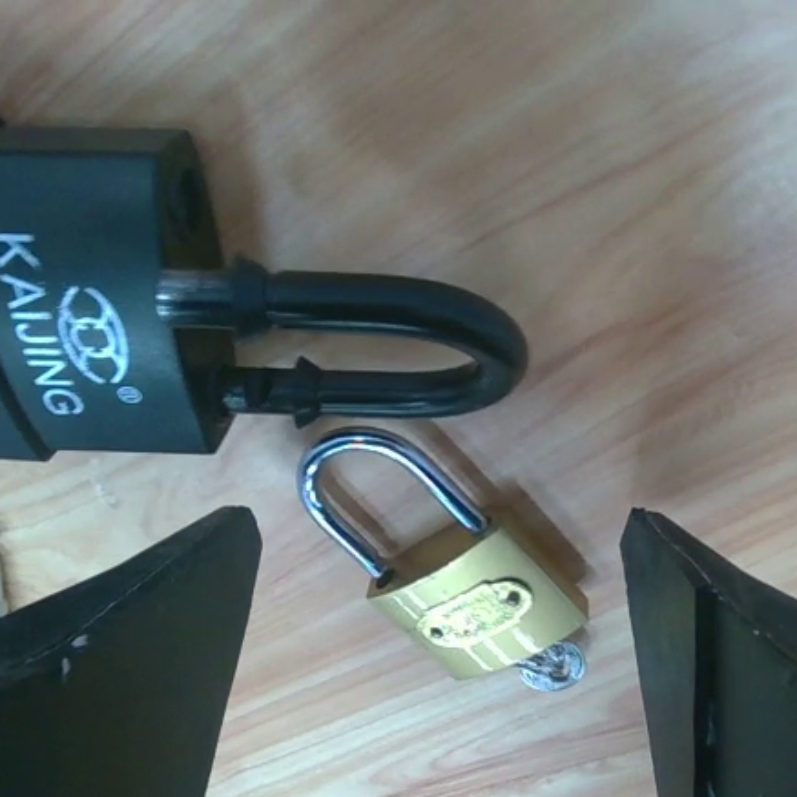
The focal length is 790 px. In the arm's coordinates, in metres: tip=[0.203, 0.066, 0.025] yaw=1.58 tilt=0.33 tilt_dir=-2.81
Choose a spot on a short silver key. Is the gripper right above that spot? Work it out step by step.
Short silver key: pixel (549, 673)
Going straight down, the gripper lands at: (435, 502)
Gap right in the picture: about 0.025 m
Gap up in the picture: about -0.049 m
Picture right, in the arm's axes = (cos(yaw), sin(yaw)) = (cos(1.58), sin(1.58)) = (-0.009, 1.000)
Picture up, in the arm's axes = (-sin(yaw), cos(yaw)) = (-1.000, -0.009)
Move = gap right * picture right + gap up * picture up = 0.025 * (-0.009, 1.000) + (-0.049) * (-1.000, -0.009) = (0.049, 0.025) m
Goal = tip + move = (0.203, 0.066) + (0.049, 0.025) = (0.252, 0.091) m
Length of the move = sqrt(0.049^2 + 0.025^2) = 0.055 m
Lined up (within 0.02 m)? 0.055 >= 0.02, so no
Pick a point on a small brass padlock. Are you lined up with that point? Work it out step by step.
Small brass padlock: pixel (476, 604)
Going straight down, the gripper lands at: (435, 502)
Gap right in the picture: about 0.009 m
Gap up in the picture: about -0.023 m
Picture right, in the arm's axes = (cos(yaw), sin(yaw)) = (cos(1.58), sin(1.58)) = (-0.009, 1.000)
Picture up, in the arm's axes = (-sin(yaw), cos(yaw)) = (-1.000, -0.009)
Move = gap right * picture right + gap up * picture up = 0.009 * (-0.009, 1.000) + (-0.023) * (-1.000, -0.009) = (0.023, 0.009) m
Goal = tip + move = (0.203, 0.066) + (0.023, 0.009) = (0.226, 0.075) m
Length of the move = sqrt(0.023^2 + 0.009^2) = 0.025 m
Lined up (within 0.02 m)? 0.025 >= 0.02, so no
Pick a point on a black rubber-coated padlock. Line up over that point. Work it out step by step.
Black rubber-coated padlock: pixel (50, 310)
Going straight down, the gripper lands at: (435, 502)
Gap right in the picture: about -0.055 m
Gap up in the picture: about 0.049 m
Picture right, in the arm's axes = (cos(yaw), sin(yaw)) = (cos(1.58), sin(1.58)) = (-0.009, 1.000)
Picture up, in the arm's axes = (-sin(yaw), cos(yaw)) = (-1.000, -0.009)
Move = gap right * picture right + gap up * picture up = -0.055 * (-0.009, 1.000) + 0.049 * (-1.000, -0.009) = (-0.049, -0.055) m
Goal = tip + move = (0.203, 0.066) + (-0.049, -0.055) = (0.154, 0.011) m
Length of the move = sqrt((-0.049)^2 + (-0.055)^2) = 0.074 m
Lined up to begin with (within 0.02 m)? 0.074 >= 0.02, so no
